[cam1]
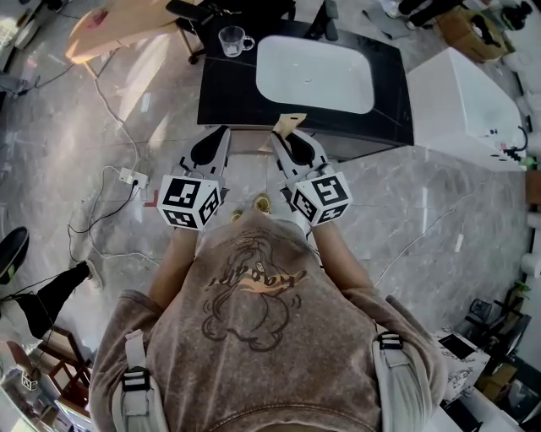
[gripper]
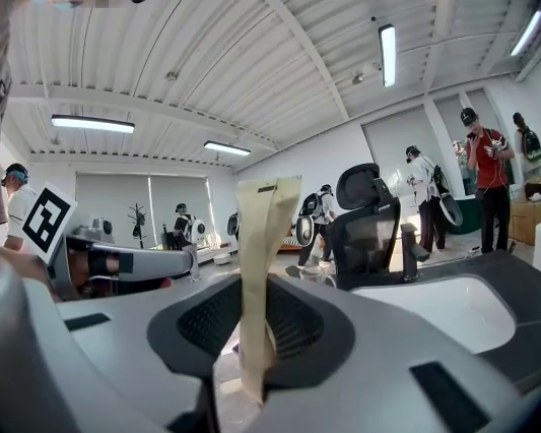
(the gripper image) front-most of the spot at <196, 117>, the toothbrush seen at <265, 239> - The toothbrush seen at <265, 239>.
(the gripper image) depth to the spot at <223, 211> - 15.1 ft.
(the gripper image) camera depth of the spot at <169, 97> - 5.0 ft.
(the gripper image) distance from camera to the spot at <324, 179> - 11.6 ft.
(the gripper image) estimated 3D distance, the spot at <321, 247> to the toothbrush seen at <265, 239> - 10.2 ft.
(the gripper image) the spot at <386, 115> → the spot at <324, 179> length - 6.7 ft.
